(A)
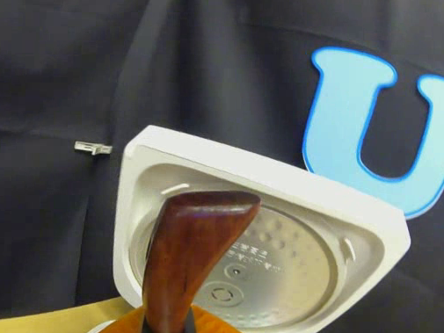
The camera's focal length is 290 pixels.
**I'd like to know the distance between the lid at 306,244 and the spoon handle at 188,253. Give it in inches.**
Straight line: 5.5 inches.

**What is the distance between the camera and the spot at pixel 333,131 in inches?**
19.6 inches, roughly.

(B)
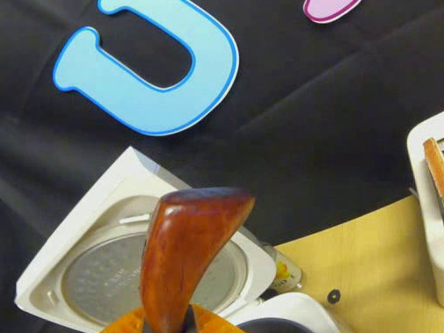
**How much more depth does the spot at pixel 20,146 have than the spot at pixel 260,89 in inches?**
Depth difference is 6.6 inches.

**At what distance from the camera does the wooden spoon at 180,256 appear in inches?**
Looks like 3.5 inches.

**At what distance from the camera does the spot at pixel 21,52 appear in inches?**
Maybe 17.5 inches.

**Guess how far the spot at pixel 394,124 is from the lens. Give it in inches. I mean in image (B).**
I'd say 16.9 inches.

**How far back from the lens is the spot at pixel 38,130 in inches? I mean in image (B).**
Roughly 23.1 inches.

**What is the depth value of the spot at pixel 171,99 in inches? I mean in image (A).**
Looks like 27.9 inches.

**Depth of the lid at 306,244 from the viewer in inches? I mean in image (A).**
Somewhere near 7.9 inches.

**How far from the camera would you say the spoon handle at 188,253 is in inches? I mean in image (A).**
3.5 inches or so.

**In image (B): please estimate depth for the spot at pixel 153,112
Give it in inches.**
19.5 inches from the camera.

